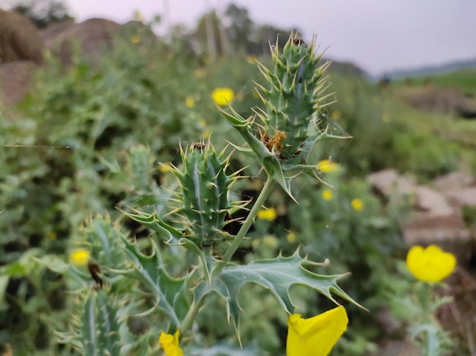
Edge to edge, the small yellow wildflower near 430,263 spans 3.5 cm.
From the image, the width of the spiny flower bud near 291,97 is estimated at 2.2 cm.
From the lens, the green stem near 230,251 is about 24.6 cm away.
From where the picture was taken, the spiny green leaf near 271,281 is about 25.6 cm away.
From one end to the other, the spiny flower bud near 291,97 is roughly 4.4 cm.
